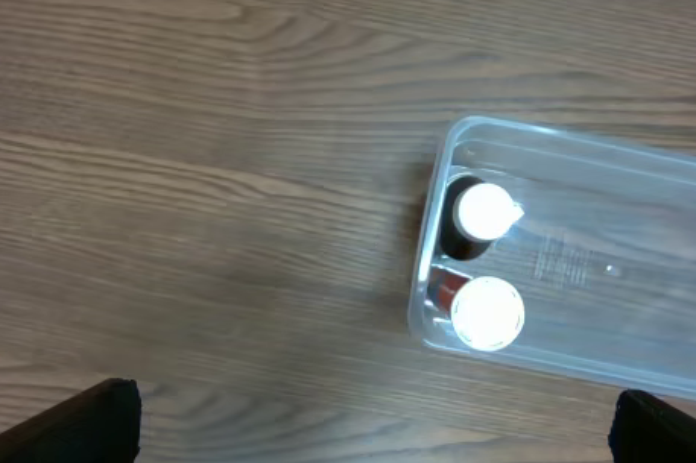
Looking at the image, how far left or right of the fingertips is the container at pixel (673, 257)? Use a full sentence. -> The lateral offset of the container at pixel (673, 257) from the gripper fingertips is 23.0 cm to the right.
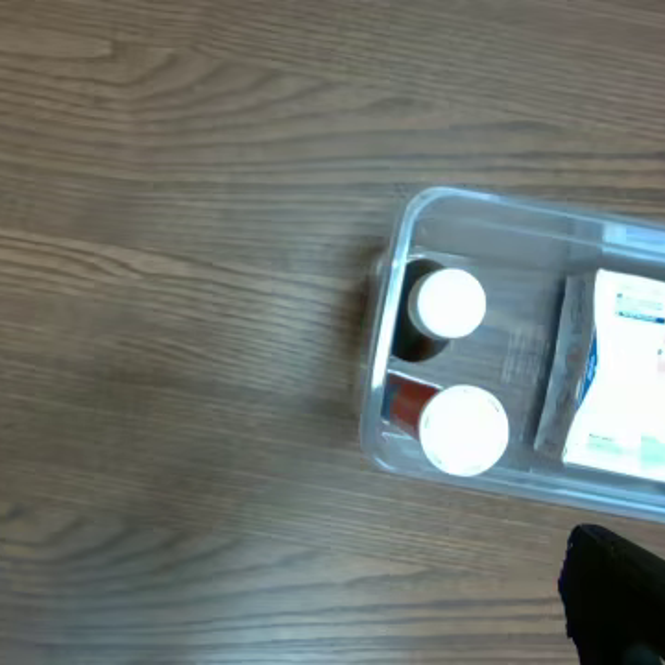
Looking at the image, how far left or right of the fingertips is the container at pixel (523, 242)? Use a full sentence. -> The lateral offset of the container at pixel (523, 242) from the gripper fingertips is 15.5 cm to the right.
